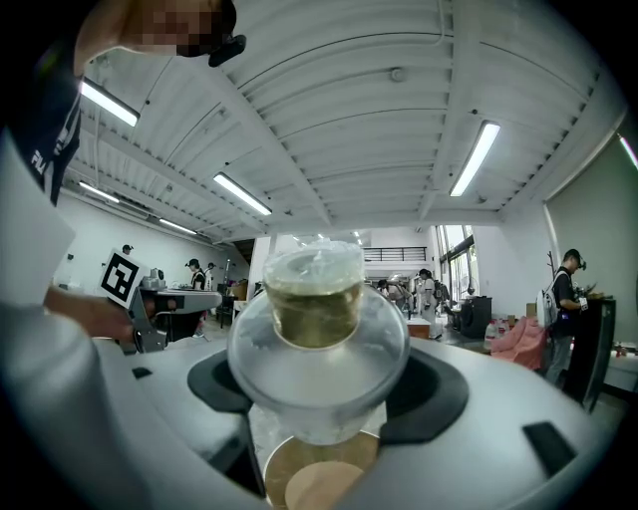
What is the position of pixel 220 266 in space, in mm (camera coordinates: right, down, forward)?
(-3949, 381, 5233)

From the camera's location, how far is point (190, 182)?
6.956 feet

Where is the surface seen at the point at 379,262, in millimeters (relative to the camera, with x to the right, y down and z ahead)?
(2090, 210, 5257)

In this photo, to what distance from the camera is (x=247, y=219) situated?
138.93 inches

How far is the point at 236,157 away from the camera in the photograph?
70.03 inches

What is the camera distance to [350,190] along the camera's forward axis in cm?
247.8

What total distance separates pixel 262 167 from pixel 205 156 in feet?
2.996

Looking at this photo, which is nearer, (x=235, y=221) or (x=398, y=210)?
(x=398, y=210)

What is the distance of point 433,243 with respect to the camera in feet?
15.440

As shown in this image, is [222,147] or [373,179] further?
[373,179]

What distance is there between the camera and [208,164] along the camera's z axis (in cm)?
183.5

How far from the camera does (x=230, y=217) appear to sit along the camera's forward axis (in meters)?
3.668

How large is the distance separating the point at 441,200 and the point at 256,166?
3307mm

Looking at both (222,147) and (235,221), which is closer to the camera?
(222,147)

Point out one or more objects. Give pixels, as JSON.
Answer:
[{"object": "clear lidded plastic container", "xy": [317, 344]}]

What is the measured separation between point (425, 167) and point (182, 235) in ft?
22.261

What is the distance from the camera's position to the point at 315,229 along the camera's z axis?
3582 mm

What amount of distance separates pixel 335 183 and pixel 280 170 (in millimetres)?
901
